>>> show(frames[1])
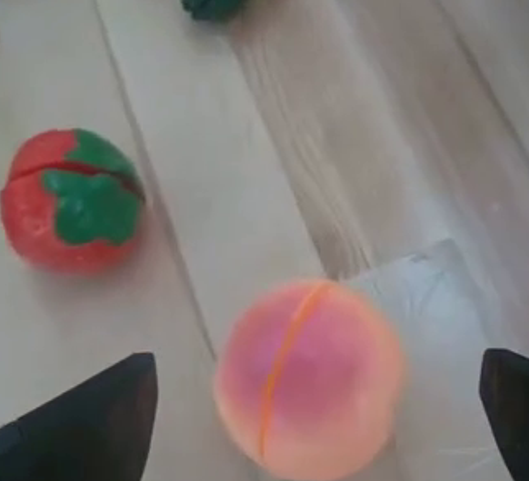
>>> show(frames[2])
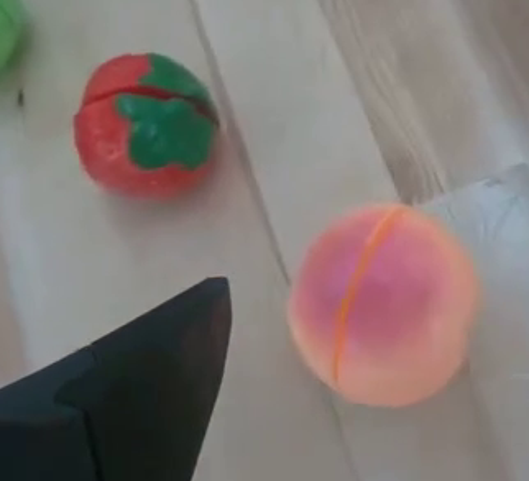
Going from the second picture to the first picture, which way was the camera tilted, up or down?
up
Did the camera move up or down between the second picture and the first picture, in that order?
up
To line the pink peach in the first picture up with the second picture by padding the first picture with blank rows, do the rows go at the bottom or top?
bottom
